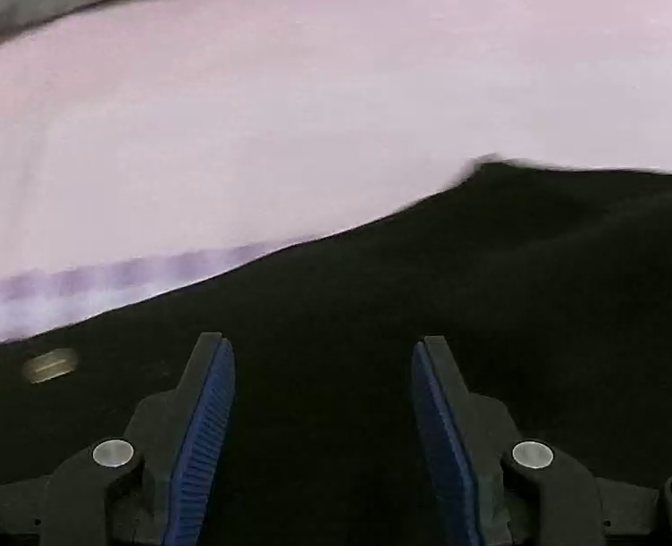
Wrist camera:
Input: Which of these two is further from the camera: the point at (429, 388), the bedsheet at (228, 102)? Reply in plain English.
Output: Probably the bedsheet at (228, 102).
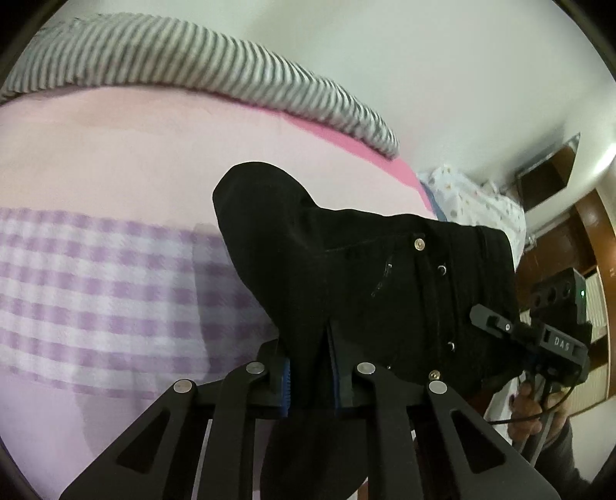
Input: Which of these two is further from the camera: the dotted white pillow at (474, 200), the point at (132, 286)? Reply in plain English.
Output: Probably the dotted white pillow at (474, 200).
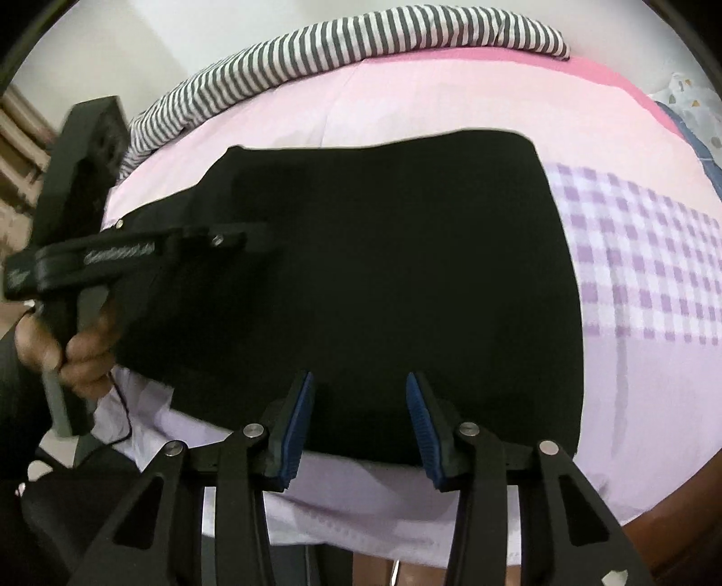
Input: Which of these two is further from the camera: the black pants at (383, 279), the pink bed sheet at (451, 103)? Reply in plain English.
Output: Probably the pink bed sheet.
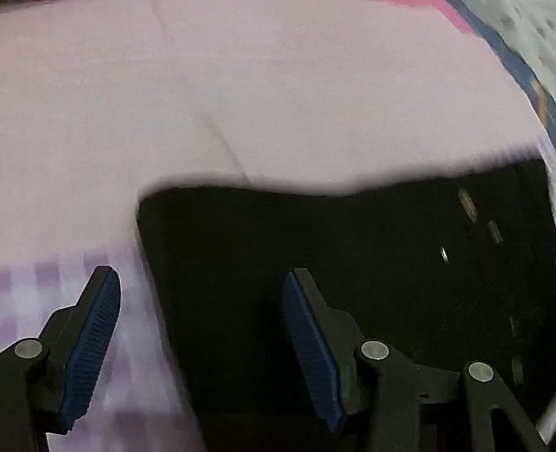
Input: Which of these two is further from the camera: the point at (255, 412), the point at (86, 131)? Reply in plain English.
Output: Probably the point at (86, 131).
